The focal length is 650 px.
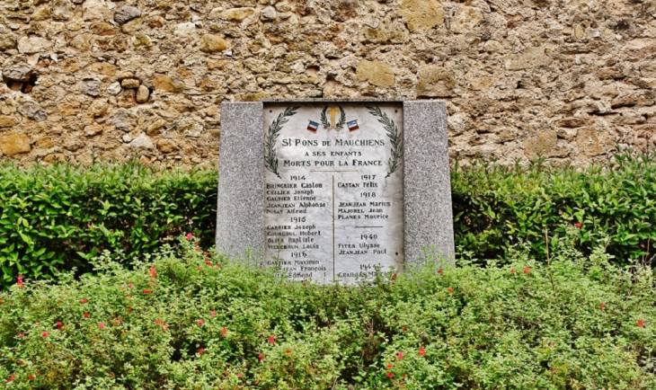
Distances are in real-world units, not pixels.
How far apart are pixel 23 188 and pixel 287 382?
2.92 m

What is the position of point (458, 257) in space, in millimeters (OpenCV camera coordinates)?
(977, 467, 4832)

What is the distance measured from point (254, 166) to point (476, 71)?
2.97 m

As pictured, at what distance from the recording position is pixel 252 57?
6.51m

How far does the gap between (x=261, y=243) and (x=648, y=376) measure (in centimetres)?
259

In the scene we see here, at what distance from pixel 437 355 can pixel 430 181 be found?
5.72ft

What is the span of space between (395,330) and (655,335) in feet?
4.38

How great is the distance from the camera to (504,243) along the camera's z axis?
493cm

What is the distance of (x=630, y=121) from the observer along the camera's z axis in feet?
21.6

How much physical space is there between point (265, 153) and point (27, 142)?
308 centimetres

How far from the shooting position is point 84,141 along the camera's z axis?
6.51 metres

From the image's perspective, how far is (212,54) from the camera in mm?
6500

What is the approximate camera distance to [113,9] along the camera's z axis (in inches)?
256

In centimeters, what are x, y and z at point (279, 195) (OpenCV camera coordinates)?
(-35, 0, 474)

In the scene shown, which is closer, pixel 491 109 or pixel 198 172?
pixel 198 172

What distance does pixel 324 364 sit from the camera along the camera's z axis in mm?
3029

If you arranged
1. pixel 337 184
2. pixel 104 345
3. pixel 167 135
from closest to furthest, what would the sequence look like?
pixel 104 345 → pixel 337 184 → pixel 167 135

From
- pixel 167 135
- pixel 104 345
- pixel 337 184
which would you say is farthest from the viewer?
pixel 167 135

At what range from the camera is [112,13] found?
21.3 ft

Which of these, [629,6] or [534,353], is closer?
[534,353]

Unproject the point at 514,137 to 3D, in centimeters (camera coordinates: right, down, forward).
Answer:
(189, -59, 657)

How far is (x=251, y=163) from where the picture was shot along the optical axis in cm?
470

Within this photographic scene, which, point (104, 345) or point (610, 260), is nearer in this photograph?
point (104, 345)
